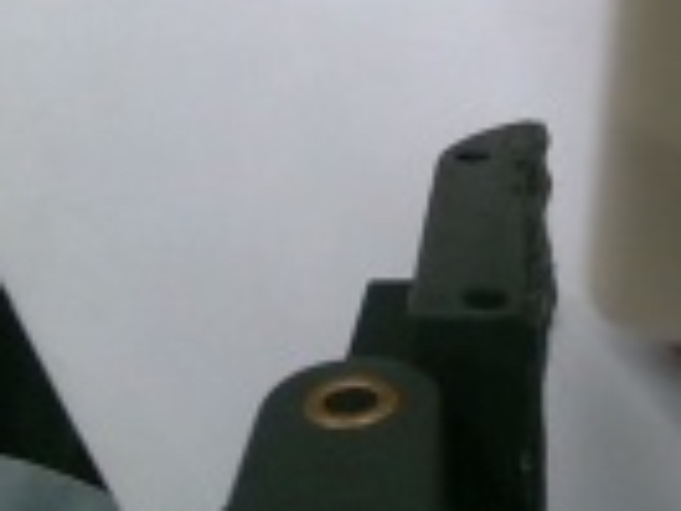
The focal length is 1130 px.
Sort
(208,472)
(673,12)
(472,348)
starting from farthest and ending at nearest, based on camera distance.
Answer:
(208,472) → (673,12) → (472,348)

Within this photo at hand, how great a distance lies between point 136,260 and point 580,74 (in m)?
0.083

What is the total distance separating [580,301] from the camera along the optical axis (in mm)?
176

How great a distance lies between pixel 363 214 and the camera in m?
0.190

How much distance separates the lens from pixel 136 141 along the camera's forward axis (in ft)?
0.669

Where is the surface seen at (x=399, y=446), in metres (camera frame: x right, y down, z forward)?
(0.004, 0.011, 0.069)

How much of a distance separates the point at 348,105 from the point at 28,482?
5.01 inches

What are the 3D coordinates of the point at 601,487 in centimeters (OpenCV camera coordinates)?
(3.7, 3.3, 16.0)

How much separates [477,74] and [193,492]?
3.41 inches

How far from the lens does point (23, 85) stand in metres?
0.214

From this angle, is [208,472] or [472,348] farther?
[208,472]

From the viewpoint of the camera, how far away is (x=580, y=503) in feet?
0.524

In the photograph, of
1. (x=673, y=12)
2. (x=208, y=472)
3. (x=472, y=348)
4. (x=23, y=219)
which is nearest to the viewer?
(x=472, y=348)

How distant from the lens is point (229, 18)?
0.217 metres

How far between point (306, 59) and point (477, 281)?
0.135m

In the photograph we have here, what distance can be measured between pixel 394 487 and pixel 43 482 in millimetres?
225

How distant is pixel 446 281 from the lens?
81 mm

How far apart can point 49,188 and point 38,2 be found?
4.5 centimetres

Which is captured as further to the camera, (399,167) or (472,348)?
(399,167)

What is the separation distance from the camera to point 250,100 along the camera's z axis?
0.675ft

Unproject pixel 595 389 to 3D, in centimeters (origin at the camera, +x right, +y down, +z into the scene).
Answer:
(3.9, 2.0, 16.8)

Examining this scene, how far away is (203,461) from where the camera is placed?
6.75 inches
